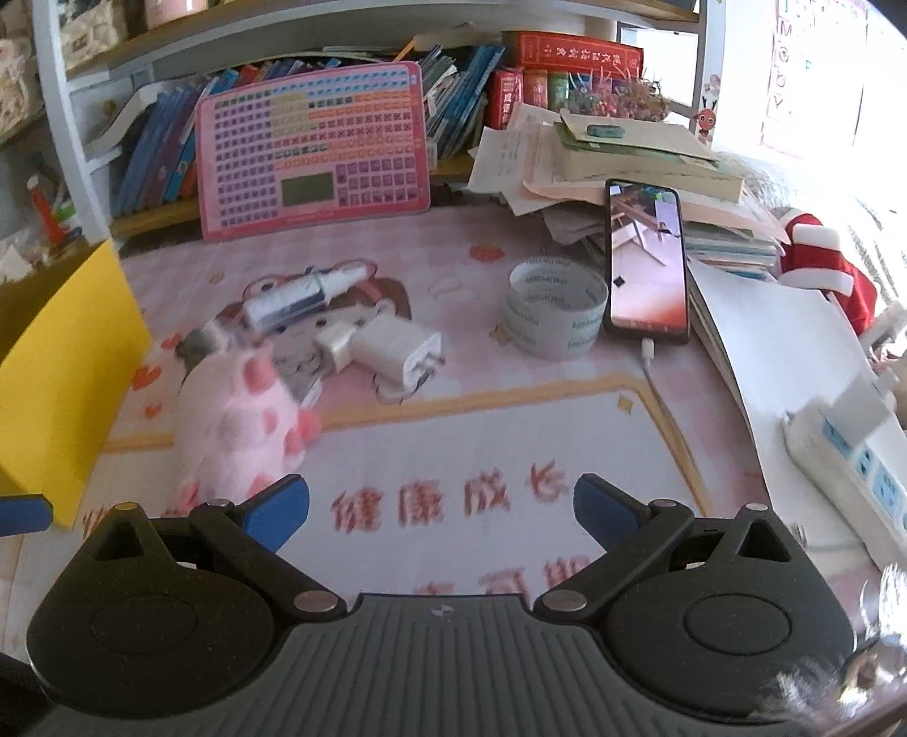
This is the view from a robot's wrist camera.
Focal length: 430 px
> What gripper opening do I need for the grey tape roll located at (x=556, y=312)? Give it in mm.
74
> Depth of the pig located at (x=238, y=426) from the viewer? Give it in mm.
199
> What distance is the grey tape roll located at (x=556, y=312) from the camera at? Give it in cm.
28.8
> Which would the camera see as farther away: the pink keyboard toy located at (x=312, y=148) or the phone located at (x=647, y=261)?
pink keyboard toy
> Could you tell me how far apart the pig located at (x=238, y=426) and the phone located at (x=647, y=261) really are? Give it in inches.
13.0
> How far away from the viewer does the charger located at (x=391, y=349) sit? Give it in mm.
293
